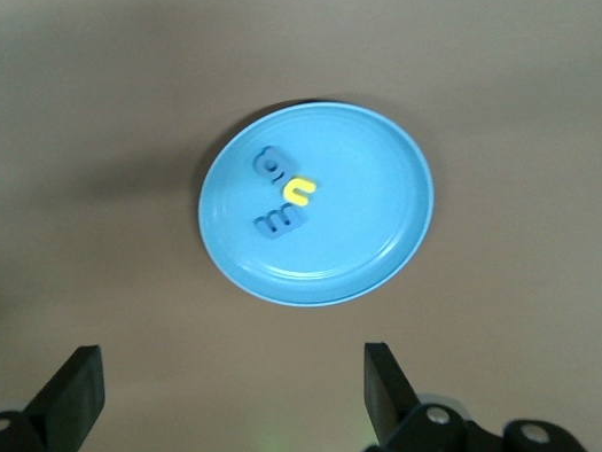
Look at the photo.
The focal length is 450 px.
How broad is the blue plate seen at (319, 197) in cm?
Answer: roughly 19.5 cm
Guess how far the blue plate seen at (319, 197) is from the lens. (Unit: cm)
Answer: roughly 39.1 cm
